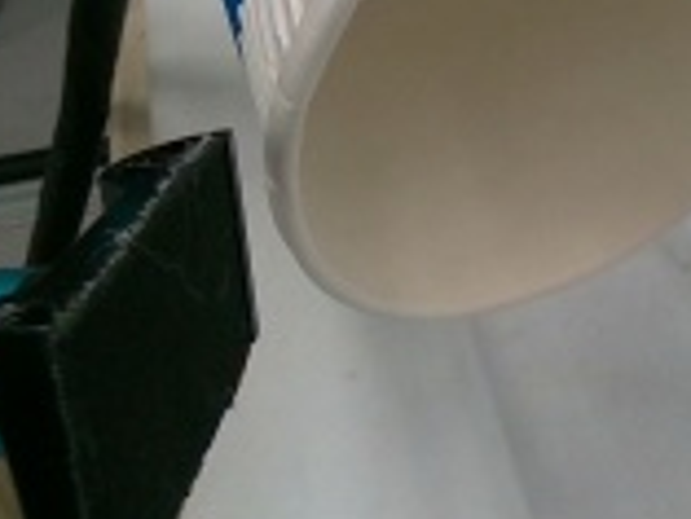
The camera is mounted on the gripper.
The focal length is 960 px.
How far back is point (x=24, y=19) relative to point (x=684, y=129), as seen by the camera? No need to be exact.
around 194cm
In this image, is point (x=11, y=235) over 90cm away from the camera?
yes
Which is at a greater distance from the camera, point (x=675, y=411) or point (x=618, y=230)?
point (x=675, y=411)
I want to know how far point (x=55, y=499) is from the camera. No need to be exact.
around 8cm
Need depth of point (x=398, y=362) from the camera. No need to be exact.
around 25cm
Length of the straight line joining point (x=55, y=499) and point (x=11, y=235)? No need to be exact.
around 148cm
